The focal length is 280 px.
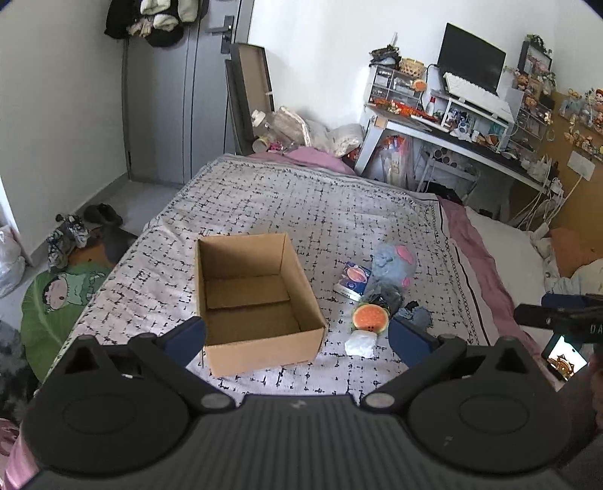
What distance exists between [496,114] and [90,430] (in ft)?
4.46

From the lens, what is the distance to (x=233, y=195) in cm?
71.6

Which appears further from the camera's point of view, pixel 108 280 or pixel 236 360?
pixel 108 280

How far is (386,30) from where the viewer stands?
3.041 feet

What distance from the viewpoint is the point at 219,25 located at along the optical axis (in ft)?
3.29

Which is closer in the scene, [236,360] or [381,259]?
[236,360]

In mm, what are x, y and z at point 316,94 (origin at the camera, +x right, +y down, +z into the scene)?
(91, -755, 1199)

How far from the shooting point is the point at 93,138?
3.796 feet

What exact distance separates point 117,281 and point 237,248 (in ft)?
0.78

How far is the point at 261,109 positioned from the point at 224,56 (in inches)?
15.52

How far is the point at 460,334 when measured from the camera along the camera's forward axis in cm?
46.3

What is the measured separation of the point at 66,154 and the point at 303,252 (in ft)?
4.39

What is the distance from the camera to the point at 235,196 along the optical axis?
2.344 ft

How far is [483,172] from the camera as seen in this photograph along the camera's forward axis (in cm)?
122.9

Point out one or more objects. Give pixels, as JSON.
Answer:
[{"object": "phone", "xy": [565, 358]}]

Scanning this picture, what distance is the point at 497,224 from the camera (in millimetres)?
879

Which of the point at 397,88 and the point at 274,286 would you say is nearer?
the point at 274,286

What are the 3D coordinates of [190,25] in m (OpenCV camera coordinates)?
(-0.542, -1.146, 0.992)
